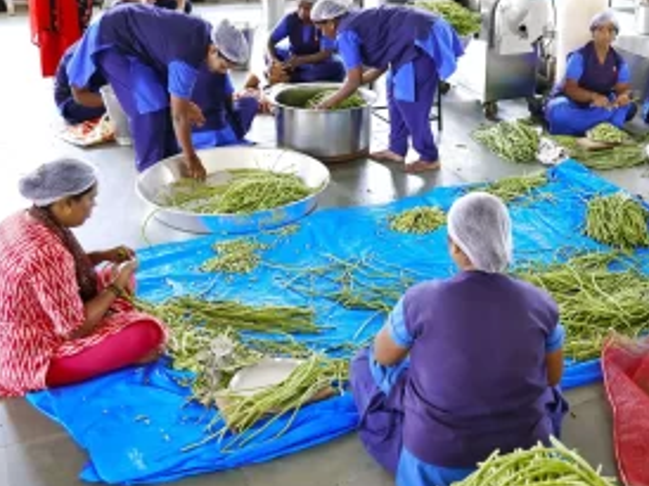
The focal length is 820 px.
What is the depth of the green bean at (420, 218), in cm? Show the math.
Opposite edges: (388, 223), (445, 217)
Real span ~ 31.4 cm
Span in pixels = sqrt((445 - 388)**2 + (223 - 217)**2) = 57 px
Depth = focal length * real span / span in pixels = 820 * 31.4 / 57 = 451.7 cm
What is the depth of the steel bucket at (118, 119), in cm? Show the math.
Opposite edges: (105, 86), (128, 145)
Real span ~ 42.9 cm
Span in pixels = sqrt((128 - 105)**2 + (145 - 86)**2) = 63 px
Depth = focal length * real span / span in pixels = 820 * 42.9 / 63 = 558.4 cm
